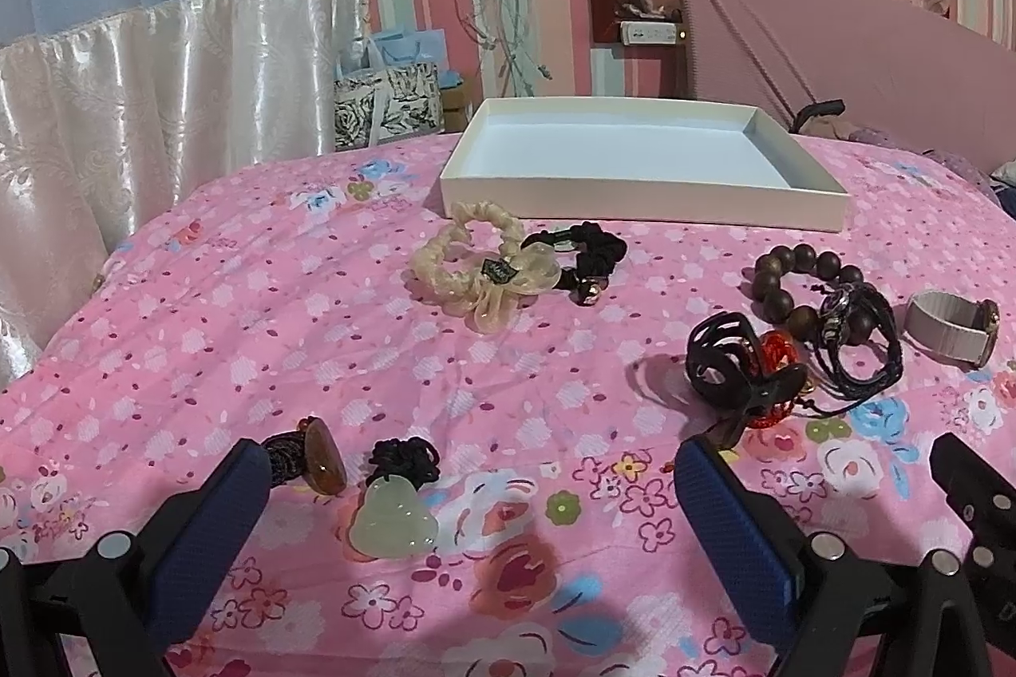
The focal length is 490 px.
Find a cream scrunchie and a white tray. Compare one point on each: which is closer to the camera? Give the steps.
Cream scrunchie: at (476, 295), depth ≈ 27.1 cm
White tray: at (573, 158), depth ≈ 44.6 cm
Comparison: 27.1 < 44.6
Closer: cream scrunchie
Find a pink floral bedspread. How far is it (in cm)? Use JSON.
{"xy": [564, 659], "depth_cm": 12.4}
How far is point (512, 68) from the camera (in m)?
1.153
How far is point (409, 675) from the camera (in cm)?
12.5
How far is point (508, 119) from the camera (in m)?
0.527
